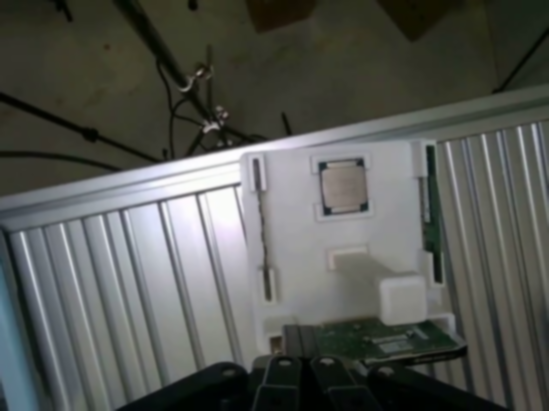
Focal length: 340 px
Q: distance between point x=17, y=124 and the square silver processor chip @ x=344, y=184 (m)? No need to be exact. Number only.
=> 1.28
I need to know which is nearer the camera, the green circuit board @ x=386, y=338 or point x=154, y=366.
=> green circuit board @ x=386, y=338
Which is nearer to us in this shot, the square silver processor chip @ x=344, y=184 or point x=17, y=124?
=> square silver processor chip @ x=344, y=184
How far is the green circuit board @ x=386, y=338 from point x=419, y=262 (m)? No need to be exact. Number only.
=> 0.09
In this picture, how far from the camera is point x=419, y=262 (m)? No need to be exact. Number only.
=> 0.35
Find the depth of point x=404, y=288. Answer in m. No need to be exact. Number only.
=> 0.20
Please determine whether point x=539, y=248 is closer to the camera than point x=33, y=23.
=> yes
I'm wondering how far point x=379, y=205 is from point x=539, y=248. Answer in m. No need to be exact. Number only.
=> 0.19
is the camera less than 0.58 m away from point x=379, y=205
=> yes
